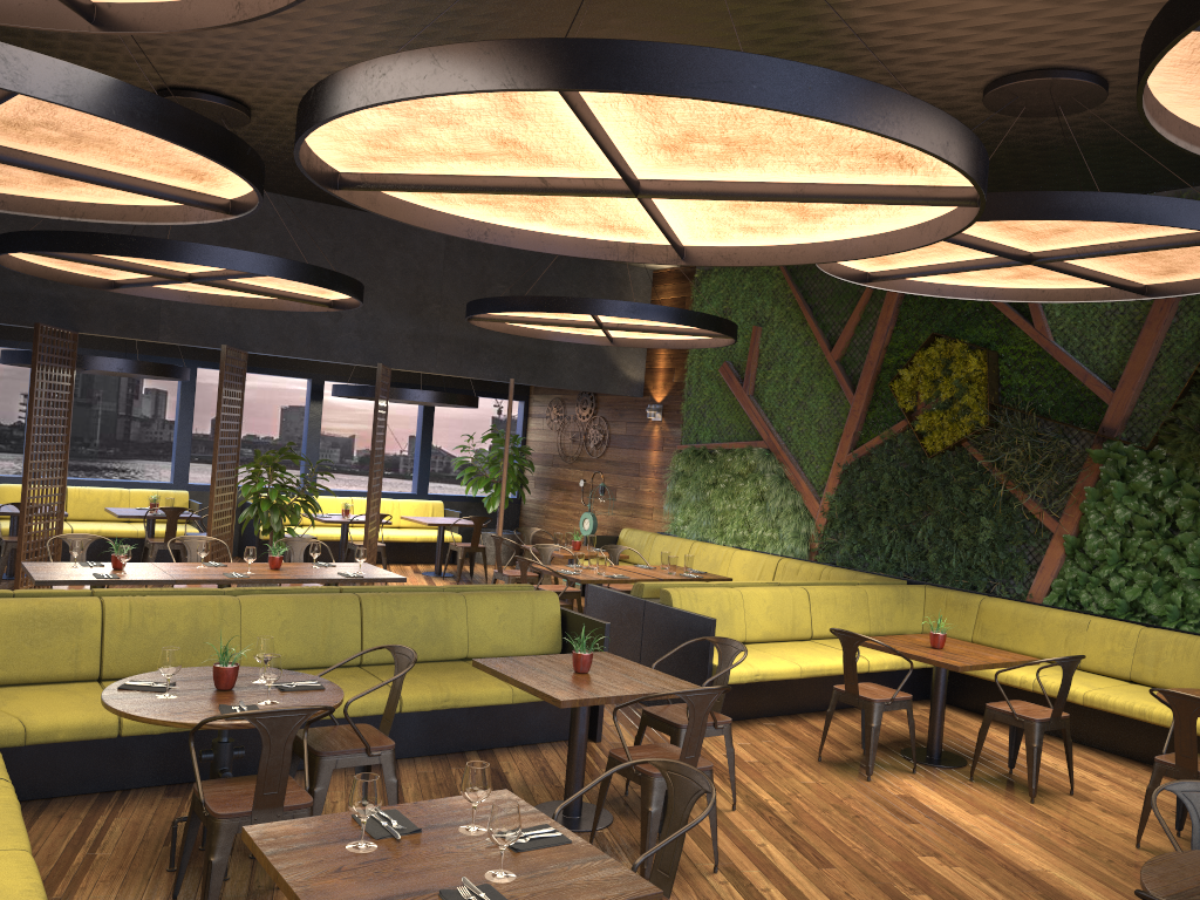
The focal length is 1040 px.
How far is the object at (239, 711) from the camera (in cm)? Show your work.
Opposite edges: (219, 711), (259, 711)
Real span ≈ 16.6 cm
Span in the image = 259 - 219 = 40 px
Depth = focal length * real span / span in the image = 1040 * 16.6 / 40 = 431.6 cm
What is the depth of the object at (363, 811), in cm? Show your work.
Opposite edges: (368, 772), (361, 853)
Real span ≈ 23.6 cm
Span in the image = sqrt((368 - 361)^2 + (853 - 772)^2) = 81 px
Depth = focal length * real span / span in the image = 1040 * 23.6 / 81 = 303.0 cm
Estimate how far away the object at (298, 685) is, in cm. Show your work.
Opposite edges: (271, 687), (323, 685)
Real span ≈ 24.1 cm
Span in the image = sqrt((323 - 271)^2 + (687 - 685)^2) = 52 px
Depth = focal length * real span / span in the image = 1040 * 24.1 / 52 = 482.0 cm
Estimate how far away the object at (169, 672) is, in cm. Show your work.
Opposite edges: (172, 646), (166, 698)
Real span ≈ 22.5 cm
Span in the image = sqrt((172 - 166)^2 + (698 - 646)^2) = 52 px
Depth = focal length * real span / span in the image = 1040 * 22.5 / 52 = 450.0 cm
